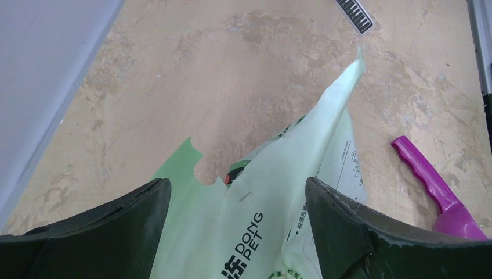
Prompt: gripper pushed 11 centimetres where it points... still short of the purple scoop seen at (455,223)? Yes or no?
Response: no

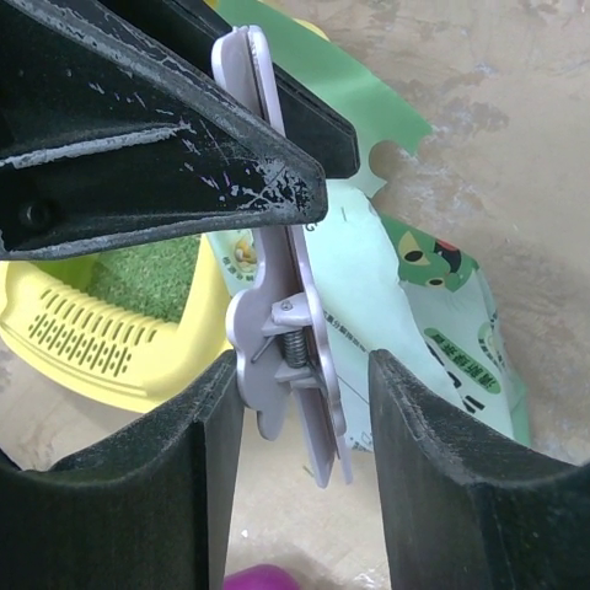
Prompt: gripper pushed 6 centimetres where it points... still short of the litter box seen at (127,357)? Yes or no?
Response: yes

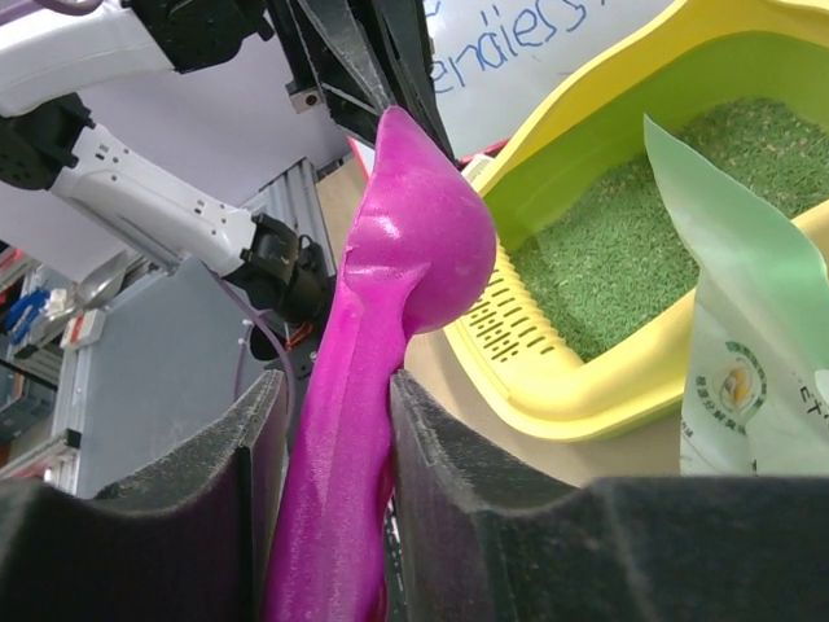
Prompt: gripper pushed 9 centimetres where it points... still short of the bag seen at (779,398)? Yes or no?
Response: no

